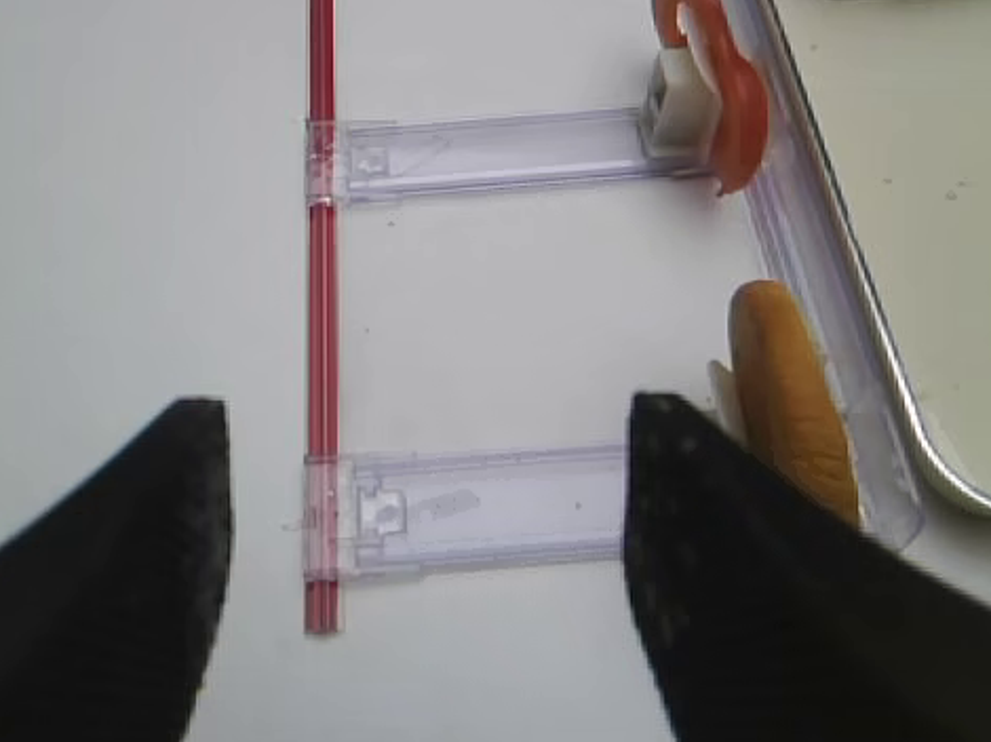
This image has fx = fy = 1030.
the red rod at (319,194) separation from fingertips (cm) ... 28.6
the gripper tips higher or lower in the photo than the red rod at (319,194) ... lower
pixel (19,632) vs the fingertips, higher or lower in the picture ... lower
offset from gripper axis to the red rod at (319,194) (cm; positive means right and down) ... [-3.8, 6.4]
